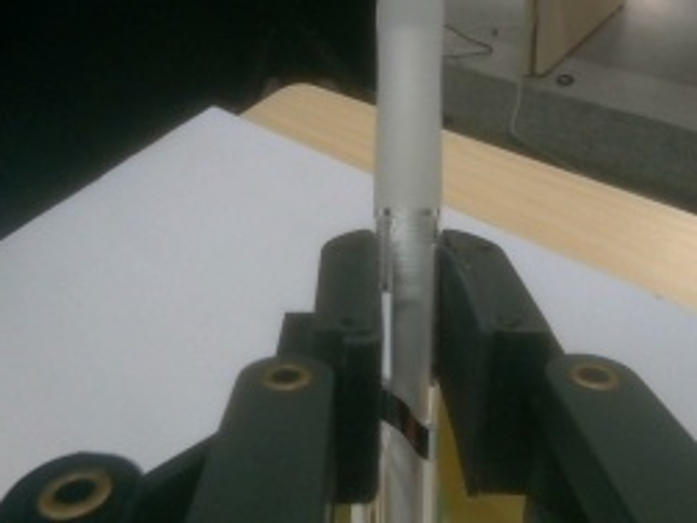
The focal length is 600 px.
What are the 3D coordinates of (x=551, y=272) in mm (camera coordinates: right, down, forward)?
(119, 6, 351)

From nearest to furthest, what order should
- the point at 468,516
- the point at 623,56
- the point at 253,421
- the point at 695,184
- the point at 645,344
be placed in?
the point at 253,421 < the point at 468,516 < the point at 645,344 < the point at 695,184 < the point at 623,56

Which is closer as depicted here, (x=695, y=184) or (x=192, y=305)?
(x=192, y=305)

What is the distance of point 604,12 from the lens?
6.292ft

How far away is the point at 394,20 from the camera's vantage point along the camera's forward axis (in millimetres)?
90

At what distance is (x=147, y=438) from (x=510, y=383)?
281 millimetres

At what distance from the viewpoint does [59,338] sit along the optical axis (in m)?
0.370

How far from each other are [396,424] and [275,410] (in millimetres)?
28

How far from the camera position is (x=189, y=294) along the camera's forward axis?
0.380 metres

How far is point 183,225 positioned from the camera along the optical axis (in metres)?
0.430

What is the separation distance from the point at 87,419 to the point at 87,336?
0.061m

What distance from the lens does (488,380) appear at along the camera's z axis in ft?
0.237

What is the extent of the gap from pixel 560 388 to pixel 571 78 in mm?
1890

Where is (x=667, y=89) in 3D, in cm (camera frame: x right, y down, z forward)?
(89.7, -48.1, 165.6)

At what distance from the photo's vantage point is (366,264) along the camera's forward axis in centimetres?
8.9

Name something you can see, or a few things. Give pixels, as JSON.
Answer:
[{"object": "clear pen", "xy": [405, 114]}]

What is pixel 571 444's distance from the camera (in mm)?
61

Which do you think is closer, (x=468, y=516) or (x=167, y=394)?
(x=468, y=516)
